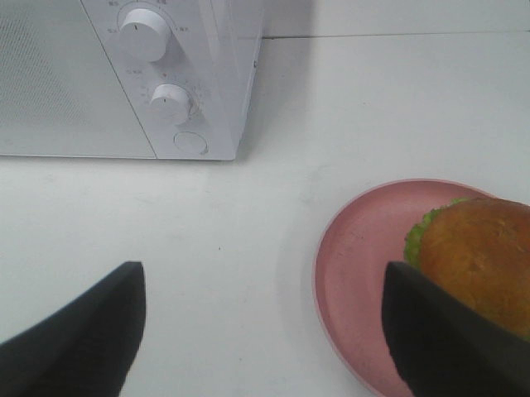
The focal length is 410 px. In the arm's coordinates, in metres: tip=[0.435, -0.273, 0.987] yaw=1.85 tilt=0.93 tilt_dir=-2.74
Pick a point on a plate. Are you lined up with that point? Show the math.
Plate: pixel (364, 247)
Going straight down, the gripper lands at: (308, 387)
Gap right in the image ~ 0.061 m
Gap up in the image ~ 0.118 m
Image right, in the arm's axes = (cos(yaw), sin(yaw)) = (cos(1.85), sin(1.85)) = (-0.276, 0.961)
Image up, in the arm's axes = (-sin(yaw), cos(yaw)) = (-0.961, -0.276)
Move = gap right * image right + gap up * image up = 0.061 * (-0.276, 0.961) + 0.118 * (-0.961, -0.276) = (-0.130, 0.026) m
New position = tip + move = (0.435, -0.273) + (-0.130, 0.026) = (0.305, -0.247) m
Distance to move = sqrt((-0.130)**2 + 0.026**2) = 0.133 m
Lined up (within 0.02 m)? 0.133 >= 0.02, so no
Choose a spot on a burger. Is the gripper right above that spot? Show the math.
Burger: pixel (480, 257)
Going straight down, the gripper lands at: (308, 387)
Gap right in the image ~ 0.122 m
Gap up in the image ~ 0.067 m
Image right, in the arm's axes = (cos(yaw), sin(yaw)) = (cos(1.85), sin(1.85)) = (-0.276, 0.961)
Image up, in the arm's axes = (-sin(yaw), cos(yaw)) = (-0.961, -0.276)
Move = gap right * image right + gap up * image up = 0.122 * (-0.276, 0.961) + 0.067 * (-0.961, -0.276) = (-0.098, 0.099) m
New position = tip + move = (0.435, -0.273) + (-0.098, 0.099) = (0.337, -0.174) m
Distance to move = sqrt((-0.098)**2 + 0.099**2) = 0.139 m
Lined up (within 0.02 m)? 0.139 >= 0.02, so no
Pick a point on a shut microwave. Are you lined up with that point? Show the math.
Shut microwave: pixel (219, 66)
Going straight down, the gripper lands at: (308, 387)
Gap right in the image ~ -0.059 m
Gap up in the image ~ 0.251 m
Image right, in the arm's axes = (cos(yaw), sin(yaw)) = (cos(1.85), sin(1.85)) = (-0.276, 0.961)
Image up, in the arm's axes = (-sin(yaw), cos(yaw)) = (-0.961, -0.276)
Move = gap right * image right + gap up * image up = -0.059 * (-0.276, 0.961) + 0.251 * (-0.961, -0.276) = (-0.225, -0.126) m
New position = tip + move = (0.435, -0.273) + (-0.225, -0.126) = (0.210, -0.399) m
Distance to move = sqrt((-0.225)**2 + (-0.126)**2) = 0.258 m
Lined up (within 0.02 m)? 0.258 >= 0.02, so no
